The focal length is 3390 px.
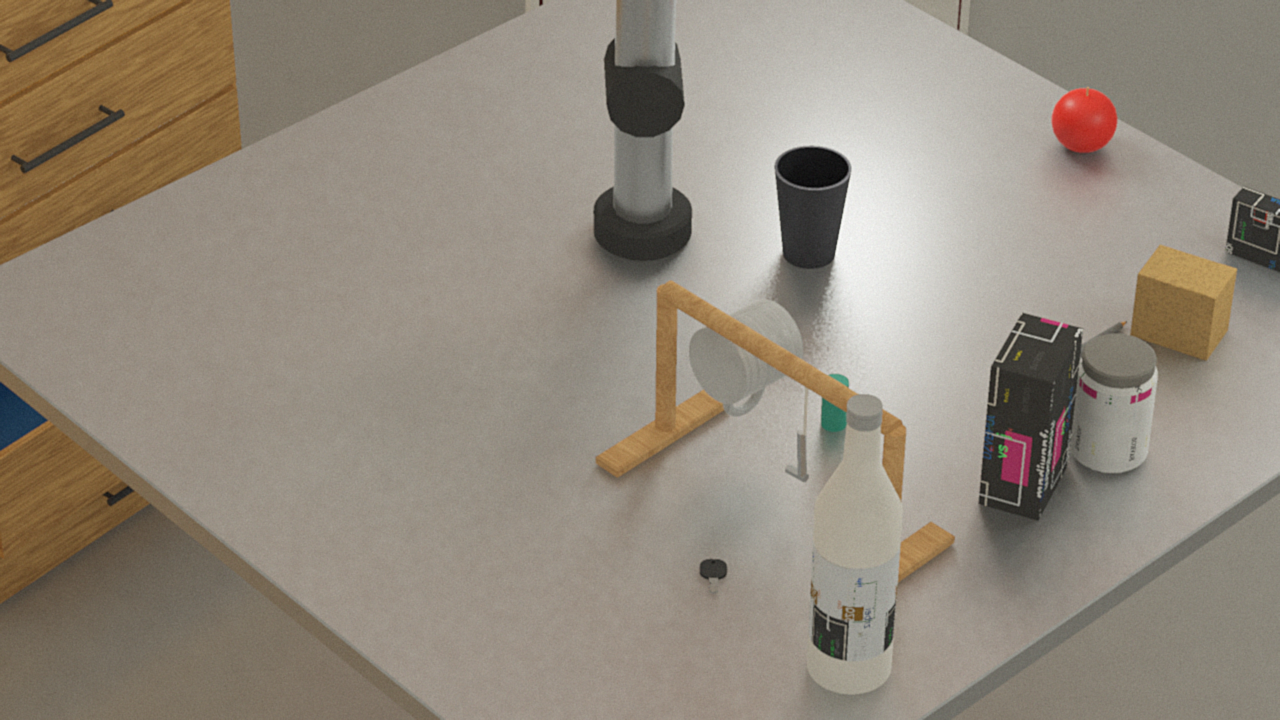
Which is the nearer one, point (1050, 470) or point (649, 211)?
point (1050, 470)

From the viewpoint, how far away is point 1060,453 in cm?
321.3

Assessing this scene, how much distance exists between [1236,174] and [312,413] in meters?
2.36

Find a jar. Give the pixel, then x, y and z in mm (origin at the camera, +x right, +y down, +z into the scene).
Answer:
(1114, 403), at (447, 41, 3194)

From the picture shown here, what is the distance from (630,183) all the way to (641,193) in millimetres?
16

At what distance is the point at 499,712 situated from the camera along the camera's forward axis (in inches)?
117.82

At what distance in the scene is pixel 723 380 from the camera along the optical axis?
3.18m

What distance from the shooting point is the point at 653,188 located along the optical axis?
11.432 feet

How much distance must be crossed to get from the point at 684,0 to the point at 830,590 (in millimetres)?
1152

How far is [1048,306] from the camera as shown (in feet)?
11.36

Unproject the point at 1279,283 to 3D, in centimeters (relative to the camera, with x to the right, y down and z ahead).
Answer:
(66.0, -7.9, 349.4)

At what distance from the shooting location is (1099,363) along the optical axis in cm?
319.4

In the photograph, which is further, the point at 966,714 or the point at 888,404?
the point at 966,714

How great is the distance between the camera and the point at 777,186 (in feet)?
11.36

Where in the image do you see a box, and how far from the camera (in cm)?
(1183, 302), 336.5 cm

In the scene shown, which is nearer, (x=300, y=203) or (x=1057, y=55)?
(x=300, y=203)

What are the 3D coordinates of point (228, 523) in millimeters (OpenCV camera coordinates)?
(-387, 154, 3189)

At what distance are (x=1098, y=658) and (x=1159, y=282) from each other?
3.814ft

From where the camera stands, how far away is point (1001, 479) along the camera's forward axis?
10.457ft
